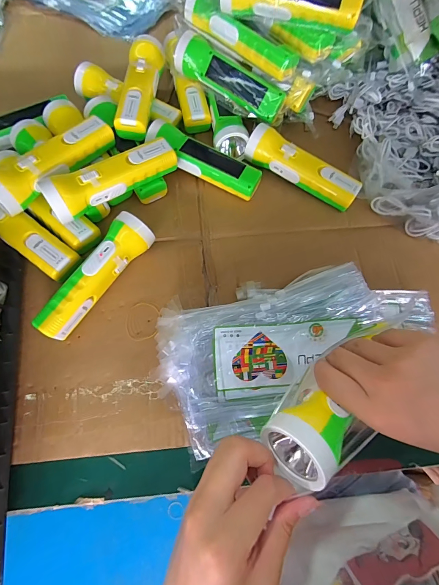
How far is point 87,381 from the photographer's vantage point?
13.72 inches

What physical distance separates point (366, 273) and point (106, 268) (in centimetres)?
33.5

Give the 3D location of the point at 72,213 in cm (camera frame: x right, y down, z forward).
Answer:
(-17.2, -9.2, 34.9)

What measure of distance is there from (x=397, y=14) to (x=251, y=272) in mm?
400

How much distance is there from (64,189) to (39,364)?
20.6 cm

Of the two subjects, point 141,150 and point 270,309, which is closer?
point 270,309

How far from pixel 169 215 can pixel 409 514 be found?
48.4 cm

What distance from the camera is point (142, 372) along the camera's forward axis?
1.162ft

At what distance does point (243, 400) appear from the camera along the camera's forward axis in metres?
0.337

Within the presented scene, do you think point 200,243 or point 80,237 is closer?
point 80,237

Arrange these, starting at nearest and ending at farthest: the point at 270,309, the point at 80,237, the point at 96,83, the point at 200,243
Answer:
1. the point at 270,309
2. the point at 80,237
3. the point at 200,243
4. the point at 96,83

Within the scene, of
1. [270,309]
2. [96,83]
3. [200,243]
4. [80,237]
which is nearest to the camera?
[270,309]

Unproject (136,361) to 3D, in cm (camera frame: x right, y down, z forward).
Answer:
(-9.9, 8.3, 35.7)

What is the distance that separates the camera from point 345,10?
34.9cm

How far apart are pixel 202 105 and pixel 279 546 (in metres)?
0.526

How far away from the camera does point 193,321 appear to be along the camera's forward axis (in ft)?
1.096

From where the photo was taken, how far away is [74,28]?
0.560 m

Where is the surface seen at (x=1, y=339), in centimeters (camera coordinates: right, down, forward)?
(-25.1, 5.4, 34.4)

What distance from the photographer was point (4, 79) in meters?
0.541

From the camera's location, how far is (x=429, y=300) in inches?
14.84

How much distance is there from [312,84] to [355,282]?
0.288 meters

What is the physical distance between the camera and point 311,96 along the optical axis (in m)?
0.443
